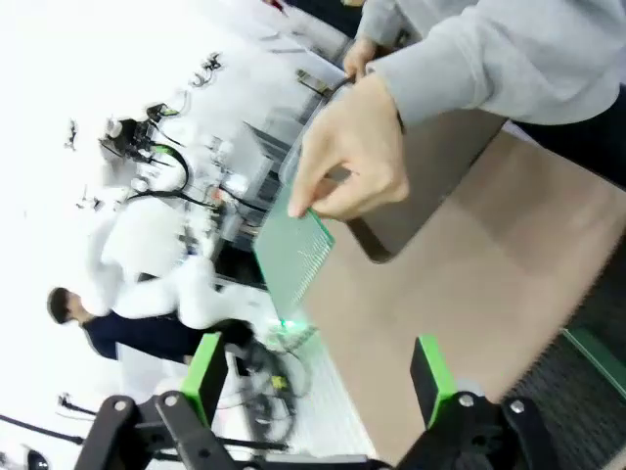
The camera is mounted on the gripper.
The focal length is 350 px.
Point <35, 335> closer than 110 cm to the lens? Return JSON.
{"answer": false}
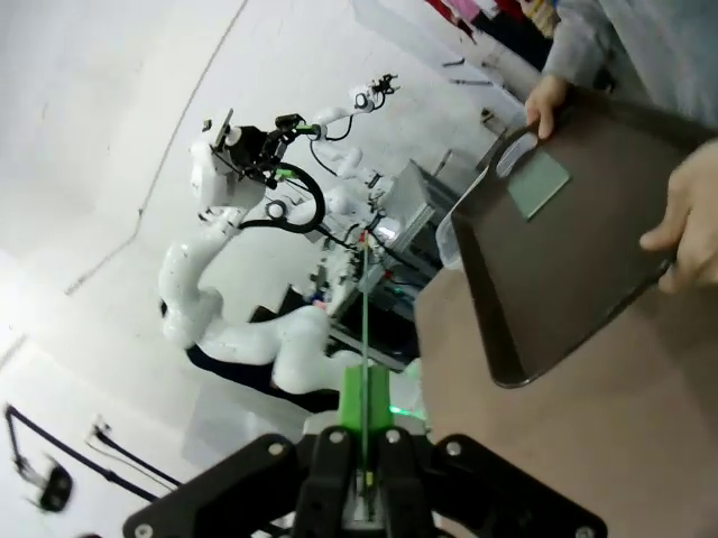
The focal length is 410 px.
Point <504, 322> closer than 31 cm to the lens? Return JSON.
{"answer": false}
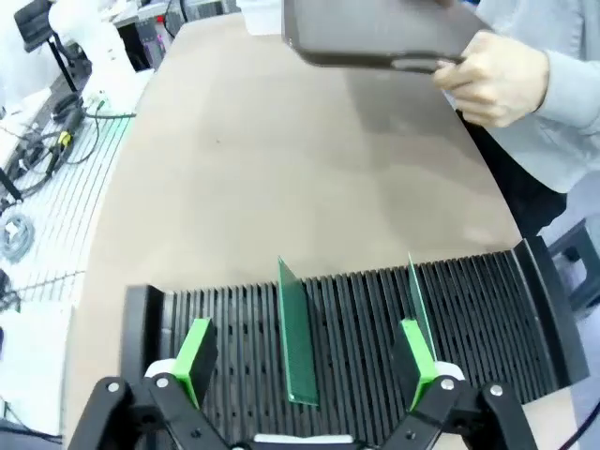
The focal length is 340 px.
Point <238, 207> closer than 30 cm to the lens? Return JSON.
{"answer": false}
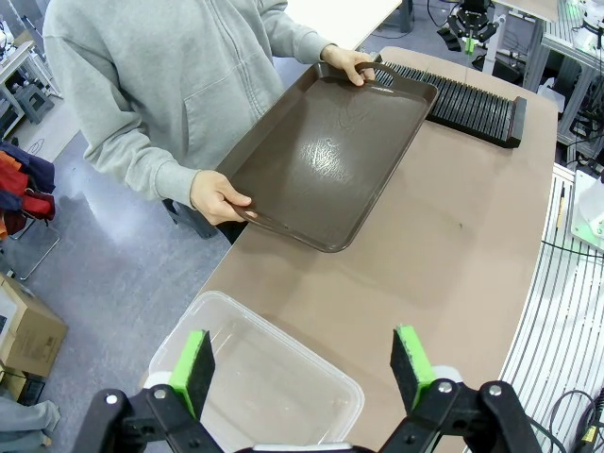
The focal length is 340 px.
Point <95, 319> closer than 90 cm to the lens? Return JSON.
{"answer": false}
